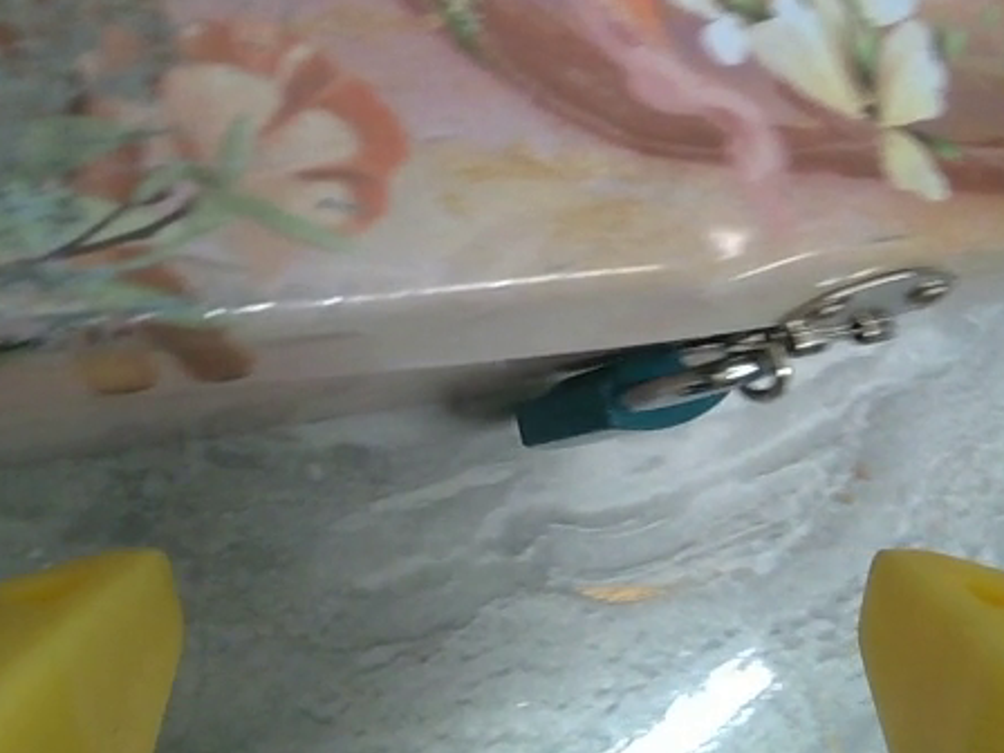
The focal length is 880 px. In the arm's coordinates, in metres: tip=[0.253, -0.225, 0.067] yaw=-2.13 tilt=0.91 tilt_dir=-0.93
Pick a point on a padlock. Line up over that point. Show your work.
Padlock: pixel (603, 404)
Where the gripper would land: (365, 598)
Offset right in the image ≈ 0.024 m
Offset up in the image ≈ 0.026 m
Image right, in the arm's axes = (cos(yaw), sin(yaw)) = (cos(-2.13), sin(-2.13)) = (-0.531, -0.848)
Image up, in the arm's axes = (-sin(yaw), cos(yaw)) = (0.848, -0.531)
Move = offset right * image right + offset up * image up = 0.024 * (-0.531, -0.848) + 0.026 * (0.848, -0.531) = (0.009, -0.034) m
New position = tip + move = (0.253, -0.225) + (0.009, -0.034) = (0.262, -0.259) m
Distance to move = sqrt(0.009^2 + (-0.034)^2) = 0.035 m
Lined up before the move (within 0.02 m)? 0.035 >= 0.02, so no
